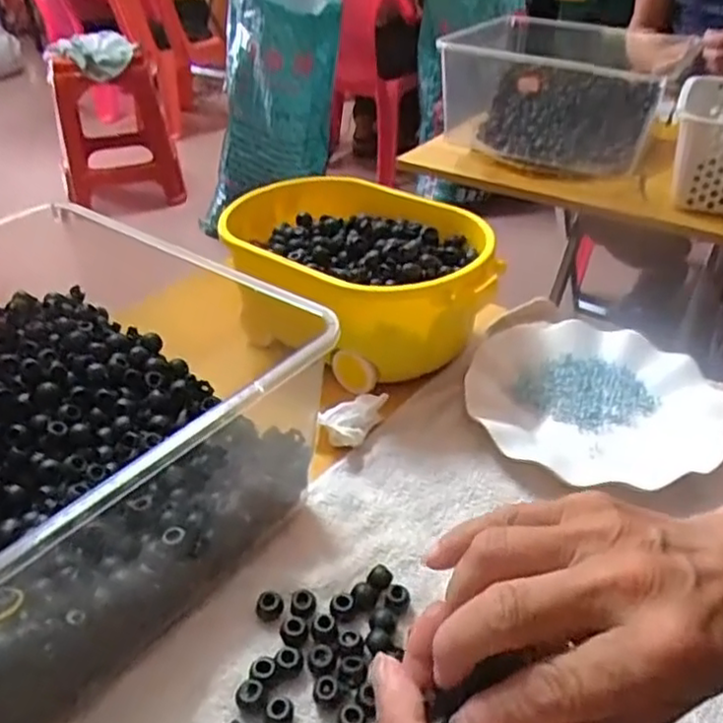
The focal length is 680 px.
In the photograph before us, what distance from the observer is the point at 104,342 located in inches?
19.29

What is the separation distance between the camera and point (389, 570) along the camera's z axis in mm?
412

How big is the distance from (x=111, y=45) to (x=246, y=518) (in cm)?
195.6

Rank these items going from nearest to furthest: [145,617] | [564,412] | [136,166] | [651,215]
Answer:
1. [145,617]
2. [564,412]
3. [651,215]
4. [136,166]

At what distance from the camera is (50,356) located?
475 millimetres

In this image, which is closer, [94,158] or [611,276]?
[611,276]

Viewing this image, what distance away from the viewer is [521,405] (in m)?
0.53

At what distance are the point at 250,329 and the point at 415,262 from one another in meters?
0.17

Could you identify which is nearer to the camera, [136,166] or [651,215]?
[651,215]

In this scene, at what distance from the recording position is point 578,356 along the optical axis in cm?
56.3

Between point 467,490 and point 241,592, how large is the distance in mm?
163

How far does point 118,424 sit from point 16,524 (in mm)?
86

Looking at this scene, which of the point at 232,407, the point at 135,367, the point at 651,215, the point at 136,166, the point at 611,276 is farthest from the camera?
the point at 136,166

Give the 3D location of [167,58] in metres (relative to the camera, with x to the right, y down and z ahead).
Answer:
(-0.723, -1.131, 2.555)

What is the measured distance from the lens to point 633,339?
1.854 ft

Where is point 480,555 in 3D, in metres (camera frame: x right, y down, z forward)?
(0.046, 0.074, 0.263)

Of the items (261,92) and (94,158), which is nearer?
(261,92)

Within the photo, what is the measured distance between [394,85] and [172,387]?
73.79 inches

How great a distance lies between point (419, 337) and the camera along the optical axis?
0.51 meters

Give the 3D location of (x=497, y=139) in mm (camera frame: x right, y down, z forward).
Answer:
(210, -341, 1052)

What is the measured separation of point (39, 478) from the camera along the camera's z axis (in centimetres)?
41.9

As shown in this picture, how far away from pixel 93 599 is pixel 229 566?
0.307 ft

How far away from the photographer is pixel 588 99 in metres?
1.04
